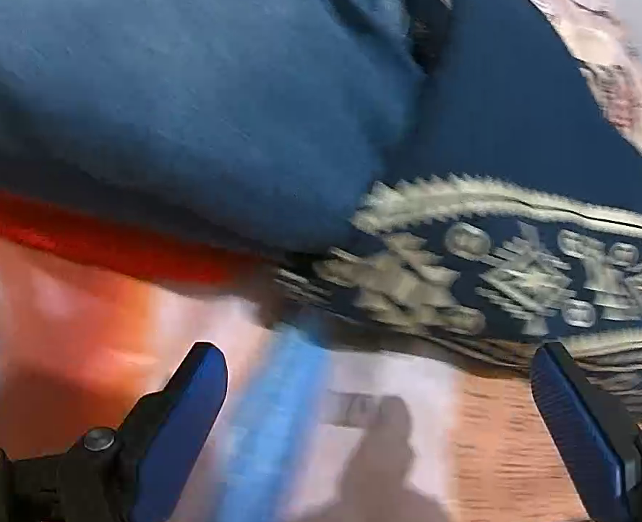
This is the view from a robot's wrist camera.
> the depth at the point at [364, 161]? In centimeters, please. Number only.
15.4
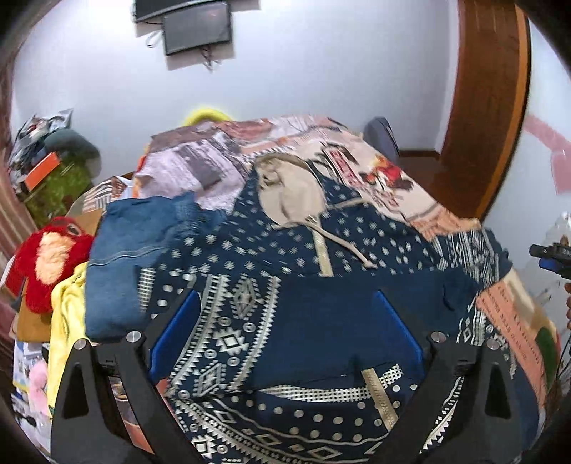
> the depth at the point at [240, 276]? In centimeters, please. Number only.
26.0
